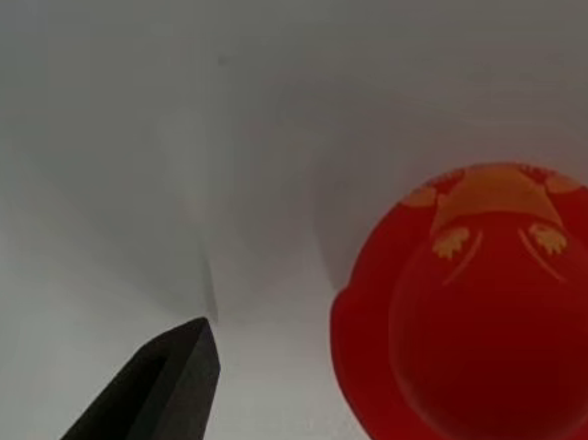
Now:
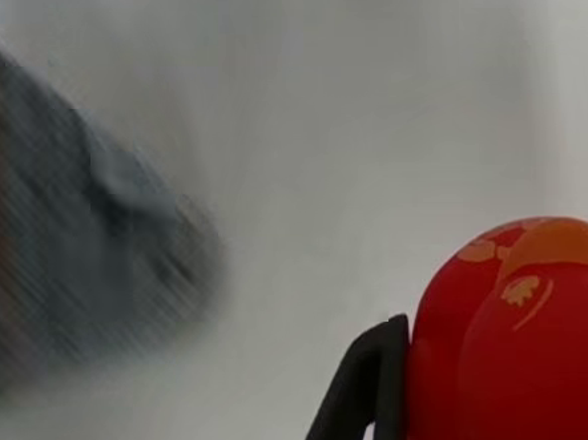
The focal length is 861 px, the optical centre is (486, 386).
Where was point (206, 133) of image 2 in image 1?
out of view
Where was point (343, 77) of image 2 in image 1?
out of view
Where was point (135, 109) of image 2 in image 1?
out of view
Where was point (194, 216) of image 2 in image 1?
out of view
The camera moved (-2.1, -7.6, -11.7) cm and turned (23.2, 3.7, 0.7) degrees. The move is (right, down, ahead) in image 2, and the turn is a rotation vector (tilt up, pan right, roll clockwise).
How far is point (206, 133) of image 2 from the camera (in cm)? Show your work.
In image 1: out of view, so can't triangulate
Depth ≈ 23.6 cm
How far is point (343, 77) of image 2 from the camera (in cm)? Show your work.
In image 1: out of view, so can't triangulate
Depth ≈ 23.9 cm
